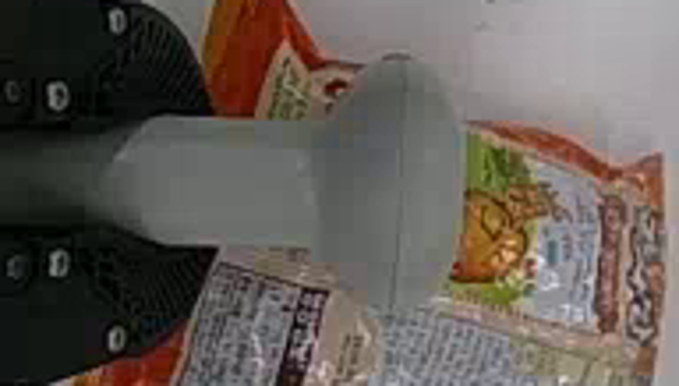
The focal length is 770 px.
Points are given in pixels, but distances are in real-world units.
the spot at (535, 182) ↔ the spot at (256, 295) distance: 11.5 cm
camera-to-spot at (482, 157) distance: 28.6 cm
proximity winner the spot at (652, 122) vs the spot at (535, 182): The spot at (535, 182)
